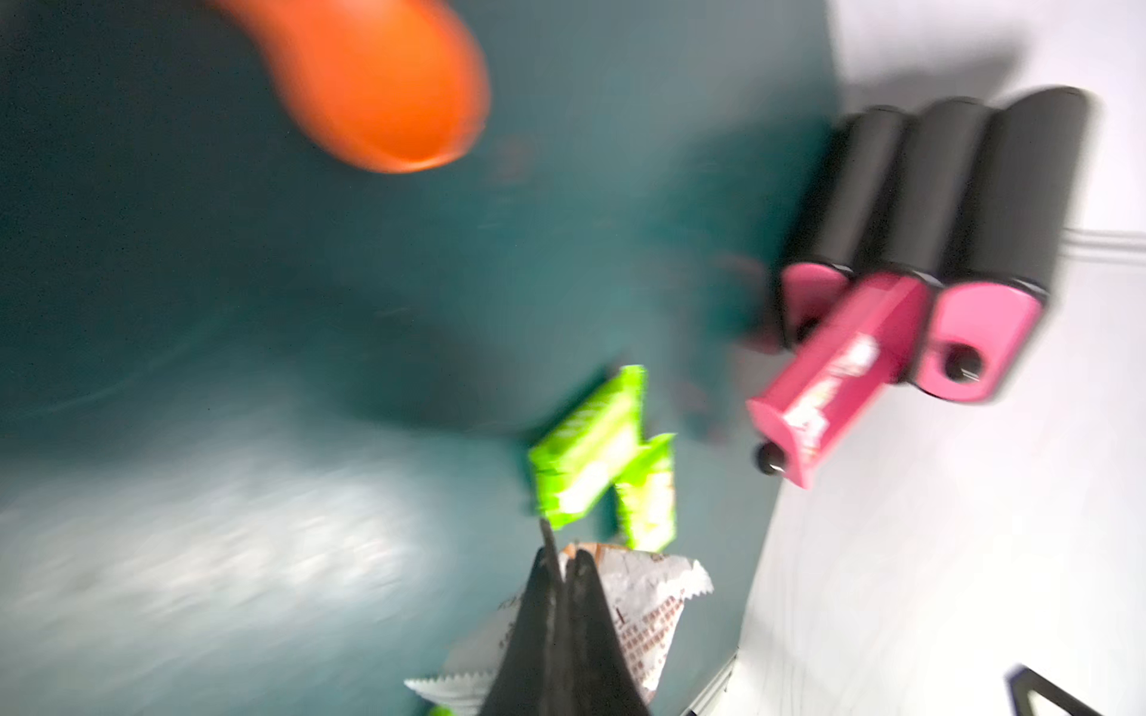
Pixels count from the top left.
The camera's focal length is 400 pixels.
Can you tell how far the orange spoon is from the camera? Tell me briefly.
That's 9.8 cm.
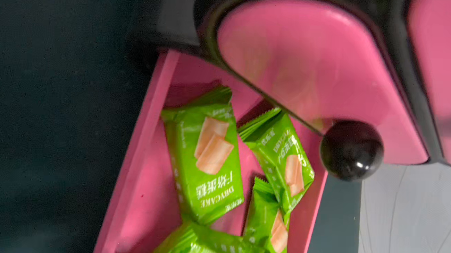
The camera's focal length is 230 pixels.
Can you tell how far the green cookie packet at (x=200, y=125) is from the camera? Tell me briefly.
That's 13.2 cm.
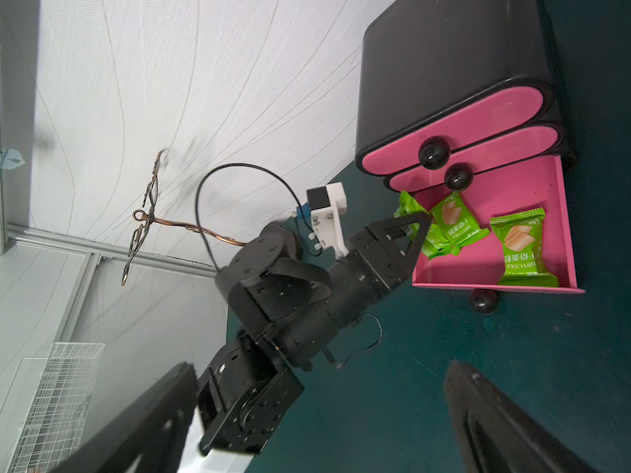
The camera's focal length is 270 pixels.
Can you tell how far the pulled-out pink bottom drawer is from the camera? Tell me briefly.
That's 33.3 cm.
